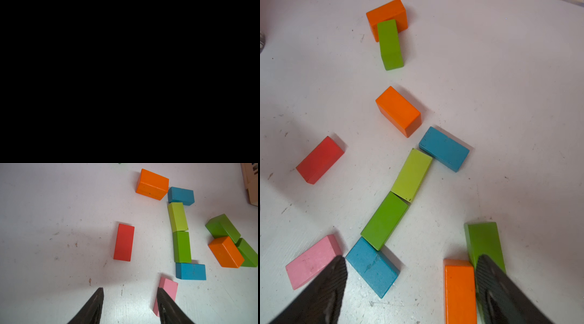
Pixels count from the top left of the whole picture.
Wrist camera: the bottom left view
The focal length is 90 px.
To center the gripper on the pink block at pixel 169,287, go left or right?

right

What is the projected distance from the fingertips to the pink block at pixel 169,287 along the approach direction?

1.9 inches

